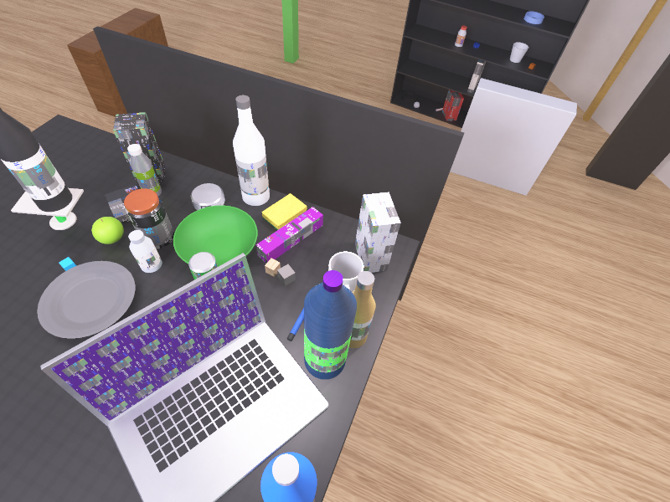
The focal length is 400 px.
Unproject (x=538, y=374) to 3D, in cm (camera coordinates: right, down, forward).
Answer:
(82.0, 49.6, 159.9)

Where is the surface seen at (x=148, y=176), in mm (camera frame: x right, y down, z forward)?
(-485, -193, 1036)

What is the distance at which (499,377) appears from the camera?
62.24 inches

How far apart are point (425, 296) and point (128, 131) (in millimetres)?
1321

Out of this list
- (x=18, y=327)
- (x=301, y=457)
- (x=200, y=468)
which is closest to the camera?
(x=301, y=457)

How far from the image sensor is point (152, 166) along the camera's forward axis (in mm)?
1038

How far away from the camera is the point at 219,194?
1.065 metres

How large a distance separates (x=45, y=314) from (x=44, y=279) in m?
0.110

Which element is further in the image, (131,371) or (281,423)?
(281,423)

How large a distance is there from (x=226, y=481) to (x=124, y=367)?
263 mm

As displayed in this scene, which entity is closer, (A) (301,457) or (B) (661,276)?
(A) (301,457)

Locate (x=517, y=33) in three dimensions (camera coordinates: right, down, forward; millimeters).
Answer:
(1027, -1219, 2232)

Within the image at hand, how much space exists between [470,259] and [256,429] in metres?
1.466

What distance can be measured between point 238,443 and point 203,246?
0.478 metres

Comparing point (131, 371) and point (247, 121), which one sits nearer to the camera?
point (131, 371)

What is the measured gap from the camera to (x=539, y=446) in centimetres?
143.5

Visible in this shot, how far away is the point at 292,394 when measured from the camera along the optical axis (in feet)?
2.565

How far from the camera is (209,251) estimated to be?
98.8 cm

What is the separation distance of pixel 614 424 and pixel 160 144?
2.076 m

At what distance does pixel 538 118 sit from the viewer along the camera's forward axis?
189.1cm

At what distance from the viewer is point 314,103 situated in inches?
46.47

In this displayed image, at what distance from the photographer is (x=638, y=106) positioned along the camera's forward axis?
1.996 metres

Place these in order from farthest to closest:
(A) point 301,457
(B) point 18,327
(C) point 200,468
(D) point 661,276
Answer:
1. (D) point 661,276
2. (B) point 18,327
3. (C) point 200,468
4. (A) point 301,457
